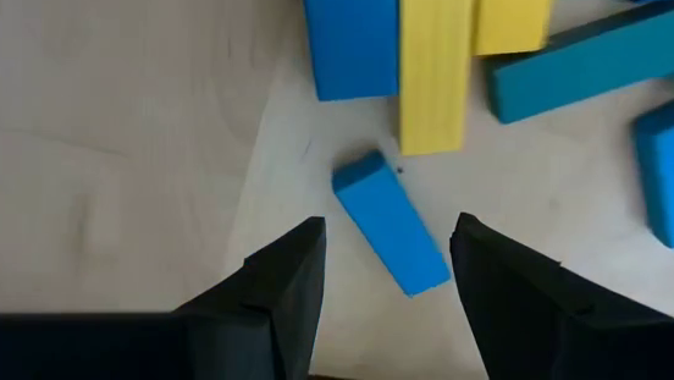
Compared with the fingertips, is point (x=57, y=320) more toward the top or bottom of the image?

Bottom

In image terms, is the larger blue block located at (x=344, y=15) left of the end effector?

Yes

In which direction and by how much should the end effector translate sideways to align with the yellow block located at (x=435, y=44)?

Right by 1.6cm

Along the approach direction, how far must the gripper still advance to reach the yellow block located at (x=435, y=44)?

4.2cm

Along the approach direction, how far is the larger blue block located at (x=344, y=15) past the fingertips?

3.9cm

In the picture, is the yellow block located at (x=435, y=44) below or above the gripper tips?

Above

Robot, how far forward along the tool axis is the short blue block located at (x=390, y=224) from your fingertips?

5.3cm

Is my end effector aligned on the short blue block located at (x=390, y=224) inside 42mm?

Yes

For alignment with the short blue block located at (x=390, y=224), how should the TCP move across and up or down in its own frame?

Right by 0.4cm / down by 2.8cm

